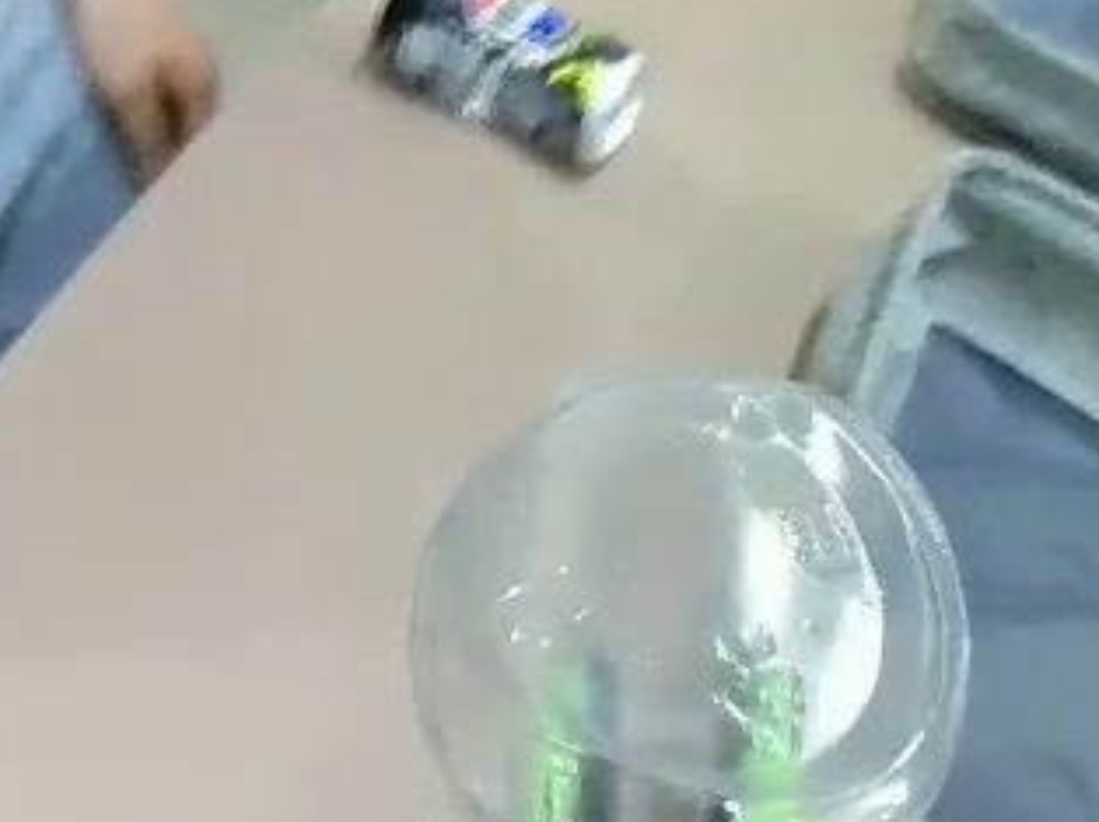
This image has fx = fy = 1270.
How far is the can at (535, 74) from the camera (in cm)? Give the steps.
Physical span ≈ 11.7 cm
Endpoints: (387, 0), (635, 124)
Apparent span = √((635 − 387)² + (124 − 0)²) = 277 px
Distance = focal length × physical span ÷ apparent span = 1270 × 11.7 ÷ 277 = 53.6 cm
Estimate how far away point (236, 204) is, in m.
0.487
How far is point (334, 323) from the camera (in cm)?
47.1
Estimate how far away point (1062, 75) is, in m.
0.542
